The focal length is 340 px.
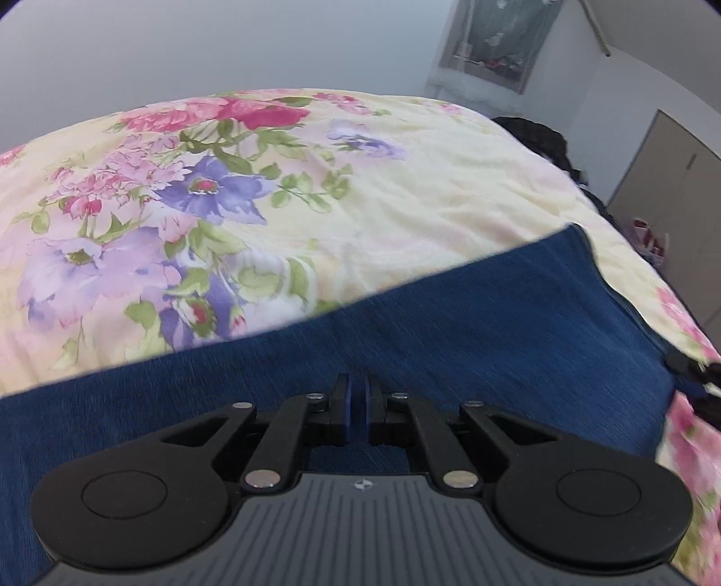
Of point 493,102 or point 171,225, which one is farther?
point 493,102

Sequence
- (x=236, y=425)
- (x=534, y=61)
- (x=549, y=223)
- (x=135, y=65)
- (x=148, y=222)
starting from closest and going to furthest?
1. (x=236, y=425)
2. (x=148, y=222)
3. (x=549, y=223)
4. (x=135, y=65)
5. (x=534, y=61)

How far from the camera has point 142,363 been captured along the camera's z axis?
0.15 m

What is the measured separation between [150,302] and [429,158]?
0.34 metres

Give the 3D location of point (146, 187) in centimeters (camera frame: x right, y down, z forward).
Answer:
(-19.7, -10.3, 24.9)

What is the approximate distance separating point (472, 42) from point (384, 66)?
2.069ft

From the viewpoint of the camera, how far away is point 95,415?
0.414ft

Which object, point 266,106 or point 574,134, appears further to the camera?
point 574,134

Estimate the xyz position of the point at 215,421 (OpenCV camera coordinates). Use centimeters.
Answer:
(-4.1, 3.3, 8.3)

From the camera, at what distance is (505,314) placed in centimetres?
21.2

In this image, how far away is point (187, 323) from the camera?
0.18 metres

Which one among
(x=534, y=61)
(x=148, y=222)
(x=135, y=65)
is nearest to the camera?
(x=148, y=222)

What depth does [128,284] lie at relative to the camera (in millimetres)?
187

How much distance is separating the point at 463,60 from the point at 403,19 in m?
0.51

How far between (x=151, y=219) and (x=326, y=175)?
0.552 ft

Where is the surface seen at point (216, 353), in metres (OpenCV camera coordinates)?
(-0.076, 0.027, 0.163)

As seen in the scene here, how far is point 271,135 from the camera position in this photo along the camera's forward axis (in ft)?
1.10

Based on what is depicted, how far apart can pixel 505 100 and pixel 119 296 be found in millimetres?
2472

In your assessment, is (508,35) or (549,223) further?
(508,35)

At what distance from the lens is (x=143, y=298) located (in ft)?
0.60

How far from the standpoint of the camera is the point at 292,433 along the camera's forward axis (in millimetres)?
78

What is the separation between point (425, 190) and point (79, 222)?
1.090 feet

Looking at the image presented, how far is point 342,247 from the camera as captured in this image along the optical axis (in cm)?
25.0
